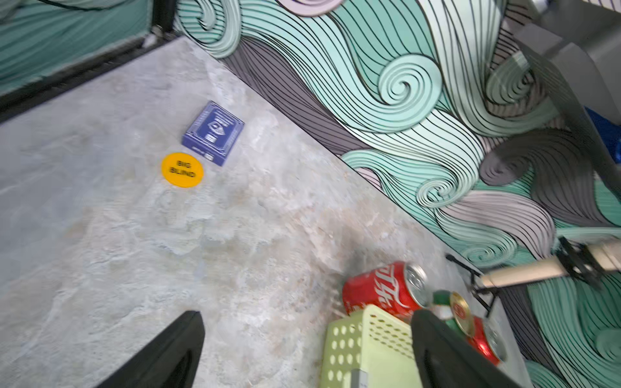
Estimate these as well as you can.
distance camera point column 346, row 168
approximately 528mm
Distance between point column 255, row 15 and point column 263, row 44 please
approximately 43mm
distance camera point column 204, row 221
approximately 271mm
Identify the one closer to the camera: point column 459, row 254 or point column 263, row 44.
point column 263, row 44
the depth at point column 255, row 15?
approximately 396mm
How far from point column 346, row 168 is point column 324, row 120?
approximately 118mm
